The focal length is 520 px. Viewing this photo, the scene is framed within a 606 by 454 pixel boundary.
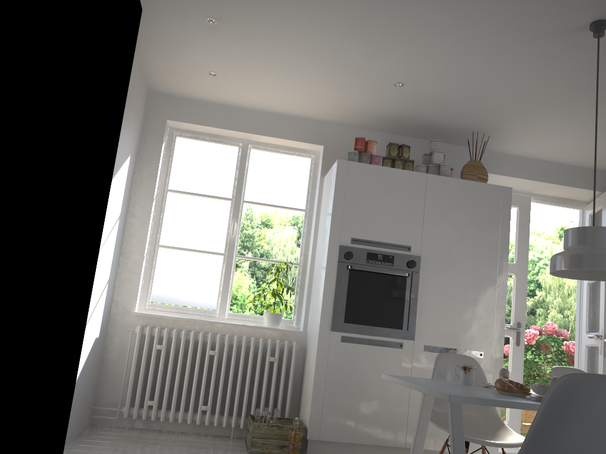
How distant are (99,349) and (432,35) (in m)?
3.00

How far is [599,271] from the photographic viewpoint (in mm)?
2668

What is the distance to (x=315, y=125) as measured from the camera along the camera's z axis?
14.4ft

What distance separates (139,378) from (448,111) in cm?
299

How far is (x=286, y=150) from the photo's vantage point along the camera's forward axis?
14.7ft

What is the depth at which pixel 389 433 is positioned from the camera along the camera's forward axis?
361cm

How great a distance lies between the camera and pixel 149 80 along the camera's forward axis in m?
3.98

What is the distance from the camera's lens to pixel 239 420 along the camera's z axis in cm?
385

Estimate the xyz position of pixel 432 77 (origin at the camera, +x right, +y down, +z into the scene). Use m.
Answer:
(0.86, -1.12, 3.45)

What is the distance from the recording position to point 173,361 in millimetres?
3832

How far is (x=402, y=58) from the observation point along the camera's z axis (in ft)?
10.7

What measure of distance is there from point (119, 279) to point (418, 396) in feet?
7.72

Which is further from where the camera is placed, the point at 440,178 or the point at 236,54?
the point at 440,178

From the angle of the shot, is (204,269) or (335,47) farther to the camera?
(204,269)

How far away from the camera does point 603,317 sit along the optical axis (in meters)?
4.32

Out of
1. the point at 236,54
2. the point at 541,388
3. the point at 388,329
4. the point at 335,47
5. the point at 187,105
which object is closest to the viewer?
the point at 541,388

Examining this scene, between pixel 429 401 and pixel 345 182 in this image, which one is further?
pixel 345 182

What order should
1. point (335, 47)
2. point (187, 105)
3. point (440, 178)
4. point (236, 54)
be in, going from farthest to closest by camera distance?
1. point (187, 105)
2. point (440, 178)
3. point (236, 54)
4. point (335, 47)

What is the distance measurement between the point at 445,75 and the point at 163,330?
2.65 m

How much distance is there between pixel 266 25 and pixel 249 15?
4.9 inches

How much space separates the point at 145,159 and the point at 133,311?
3.91 feet

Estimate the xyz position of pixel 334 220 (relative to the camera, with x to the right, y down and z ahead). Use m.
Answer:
(0.22, -0.19, 3.76)

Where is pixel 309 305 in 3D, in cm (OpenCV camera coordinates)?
(5, 46, 415)
